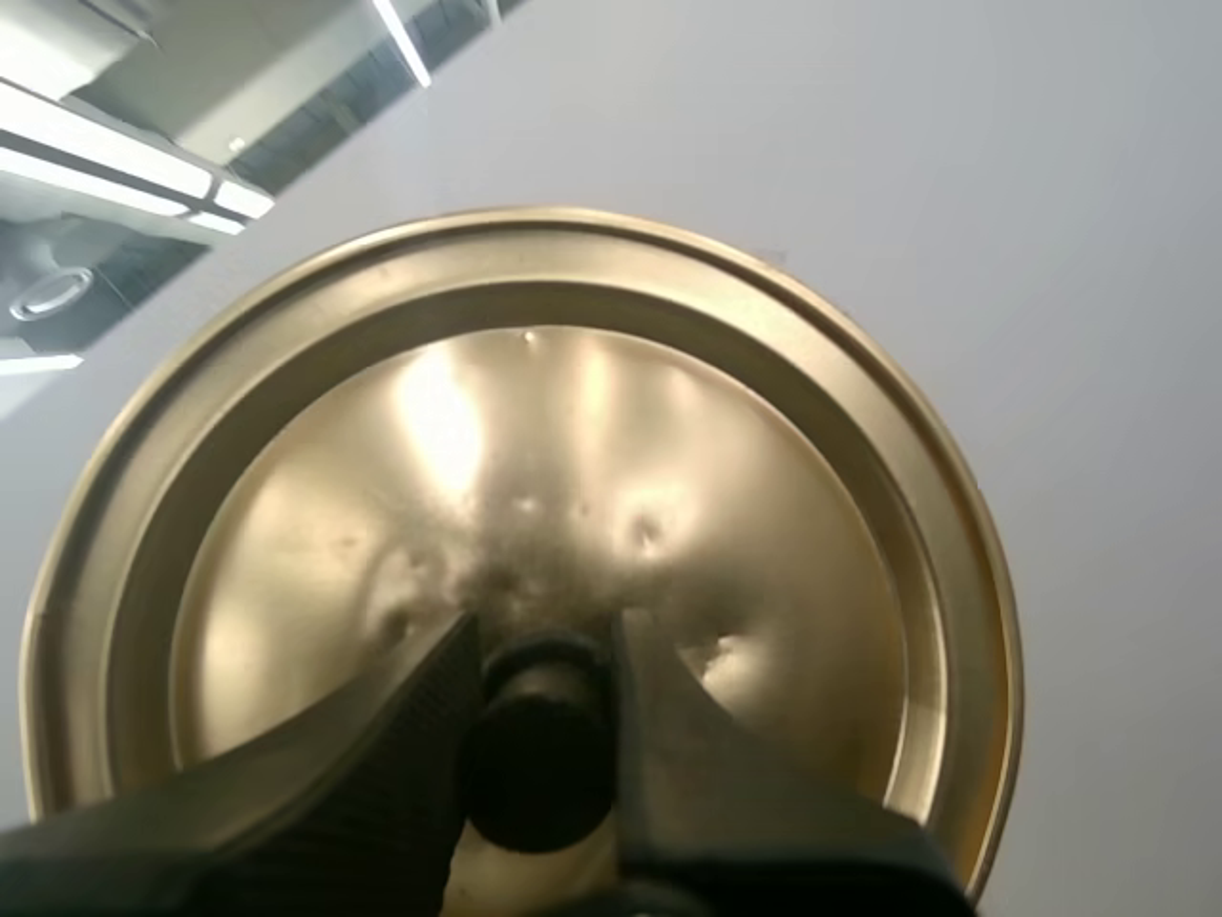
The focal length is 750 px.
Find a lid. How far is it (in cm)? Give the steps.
Location: (527, 419)
Endpoints: (77, 491), (1006, 570)
Span in the image = sqrt((1006 - 77)^2 + (570 - 491)^2) = 932 px
Real span: about 16.0 cm
Depth = focal length * real span / span in the image = 750 * 16.0 / 932 = 12.9 cm
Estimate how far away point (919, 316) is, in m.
0.320
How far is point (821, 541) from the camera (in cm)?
14.0
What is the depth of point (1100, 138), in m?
0.336
